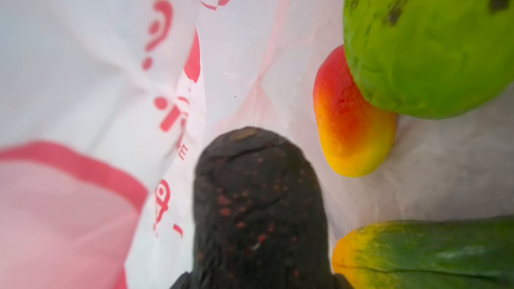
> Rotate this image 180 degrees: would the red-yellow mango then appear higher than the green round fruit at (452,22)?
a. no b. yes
b.
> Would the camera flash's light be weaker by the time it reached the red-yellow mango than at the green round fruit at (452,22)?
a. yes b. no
a.
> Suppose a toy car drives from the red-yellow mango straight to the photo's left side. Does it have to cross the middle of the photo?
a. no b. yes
b.
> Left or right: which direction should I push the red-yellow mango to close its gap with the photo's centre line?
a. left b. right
a.
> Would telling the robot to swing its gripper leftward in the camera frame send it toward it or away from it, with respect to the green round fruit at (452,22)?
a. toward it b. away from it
b.
